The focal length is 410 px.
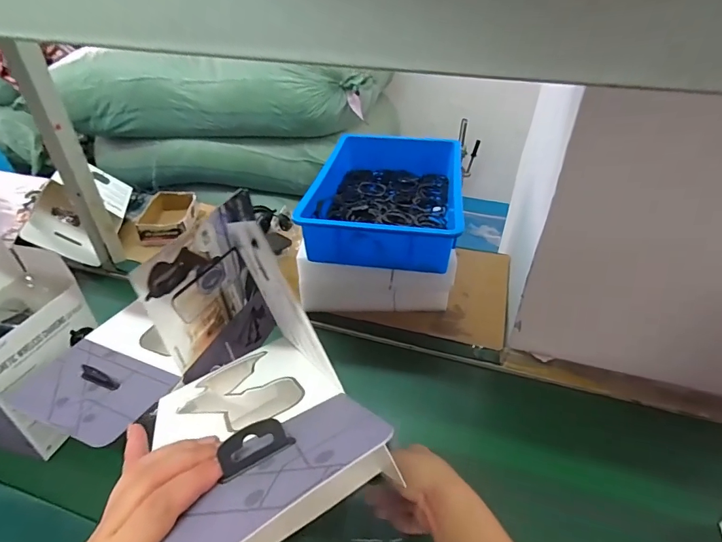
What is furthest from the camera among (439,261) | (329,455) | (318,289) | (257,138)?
(257,138)

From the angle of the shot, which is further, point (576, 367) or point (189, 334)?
point (576, 367)

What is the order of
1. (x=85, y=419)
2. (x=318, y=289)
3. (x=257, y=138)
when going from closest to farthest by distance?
(x=85, y=419) < (x=318, y=289) < (x=257, y=138)

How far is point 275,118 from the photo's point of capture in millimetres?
1637

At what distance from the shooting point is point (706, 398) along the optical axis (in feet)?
1.992

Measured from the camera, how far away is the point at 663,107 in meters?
0.756

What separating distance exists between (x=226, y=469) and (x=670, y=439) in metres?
0.603

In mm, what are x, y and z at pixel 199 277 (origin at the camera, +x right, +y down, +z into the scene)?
(-186, 8, 477)

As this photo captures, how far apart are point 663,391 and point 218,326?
690mm

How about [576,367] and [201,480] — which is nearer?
[201,480]

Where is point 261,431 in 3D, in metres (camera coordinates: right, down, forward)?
(-0.064, 0.103, 0.264)

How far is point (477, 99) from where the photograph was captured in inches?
91.08

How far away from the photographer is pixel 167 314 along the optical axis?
1.460 ft

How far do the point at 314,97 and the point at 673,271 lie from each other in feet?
4.177

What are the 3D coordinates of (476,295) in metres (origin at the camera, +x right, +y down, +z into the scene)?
(0.237, 0.050, 0.825)

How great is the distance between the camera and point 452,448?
0.770 m

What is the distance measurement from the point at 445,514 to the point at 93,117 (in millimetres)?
2277

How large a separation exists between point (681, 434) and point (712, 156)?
0.484m

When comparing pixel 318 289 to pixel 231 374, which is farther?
pixel 318 289

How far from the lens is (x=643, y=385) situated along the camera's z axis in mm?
656

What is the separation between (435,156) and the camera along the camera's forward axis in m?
0.962

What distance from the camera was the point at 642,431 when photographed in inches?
22.96

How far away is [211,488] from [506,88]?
97.93 inches
